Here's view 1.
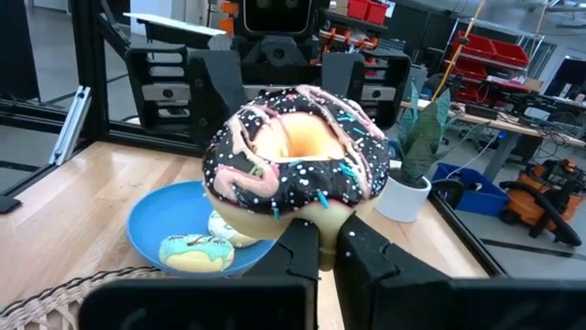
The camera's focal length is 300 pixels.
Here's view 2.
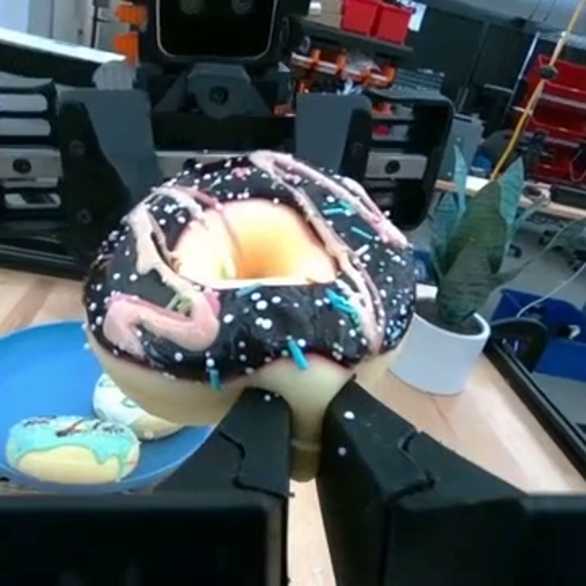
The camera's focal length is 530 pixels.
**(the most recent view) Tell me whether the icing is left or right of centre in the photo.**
left

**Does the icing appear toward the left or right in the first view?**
left

